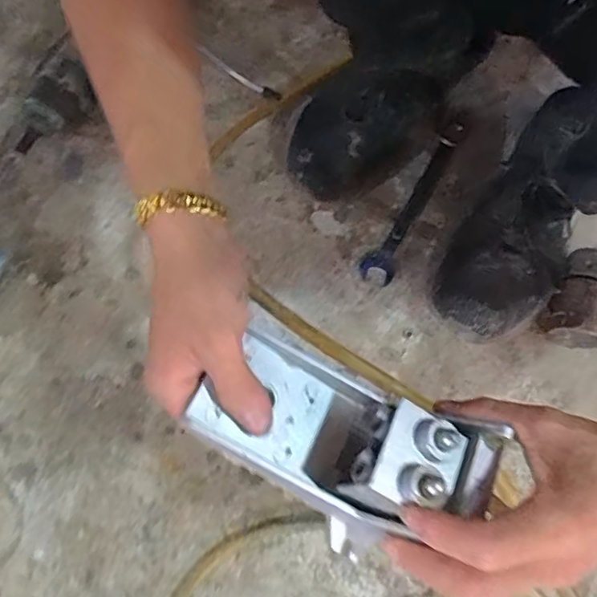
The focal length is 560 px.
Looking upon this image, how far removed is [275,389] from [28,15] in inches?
19.63

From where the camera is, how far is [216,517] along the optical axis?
1.516 feet

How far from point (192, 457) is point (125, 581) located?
4.17 inches

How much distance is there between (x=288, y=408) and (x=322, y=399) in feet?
0.073

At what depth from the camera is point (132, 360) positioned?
0.494 meters

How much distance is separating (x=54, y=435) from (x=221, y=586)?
18.6 cm

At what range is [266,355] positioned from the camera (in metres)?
0.321

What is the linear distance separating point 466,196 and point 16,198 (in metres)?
0.427

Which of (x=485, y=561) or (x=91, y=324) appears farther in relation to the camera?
(x=91, y=324)

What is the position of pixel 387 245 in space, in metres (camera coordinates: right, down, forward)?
(0.084, -0.050, 0.531)

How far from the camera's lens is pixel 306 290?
0.519 metres

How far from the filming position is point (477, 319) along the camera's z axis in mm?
471

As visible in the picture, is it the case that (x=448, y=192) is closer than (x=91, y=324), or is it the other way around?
(x=91, y=324)

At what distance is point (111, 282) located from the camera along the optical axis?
512 mm

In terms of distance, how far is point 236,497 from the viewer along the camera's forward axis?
1.536ft

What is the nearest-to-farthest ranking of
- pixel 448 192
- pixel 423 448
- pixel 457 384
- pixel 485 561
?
pixel 485 561, pixel 423 448, pixel 457 384, pixel 448 192

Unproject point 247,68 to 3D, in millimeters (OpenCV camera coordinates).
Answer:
(-52, -234, 572)

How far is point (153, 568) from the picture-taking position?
0.449 metres

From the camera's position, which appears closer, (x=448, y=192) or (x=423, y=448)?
(x=423, y=448)

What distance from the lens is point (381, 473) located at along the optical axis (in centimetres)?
26.8

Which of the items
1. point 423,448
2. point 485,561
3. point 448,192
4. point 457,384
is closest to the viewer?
point 485,561

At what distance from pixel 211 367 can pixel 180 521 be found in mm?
235

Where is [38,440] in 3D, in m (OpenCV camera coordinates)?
(-0.219, 0.120, 0.474)
